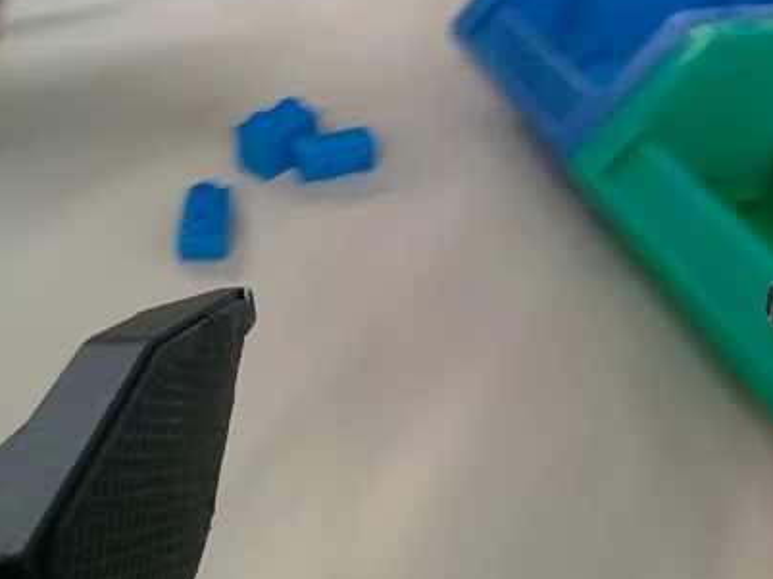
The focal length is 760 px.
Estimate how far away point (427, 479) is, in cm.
19.5
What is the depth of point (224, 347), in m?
0.09
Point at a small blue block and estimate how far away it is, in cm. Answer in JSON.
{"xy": [206, 226], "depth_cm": 24.8}
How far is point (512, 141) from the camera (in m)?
0.33
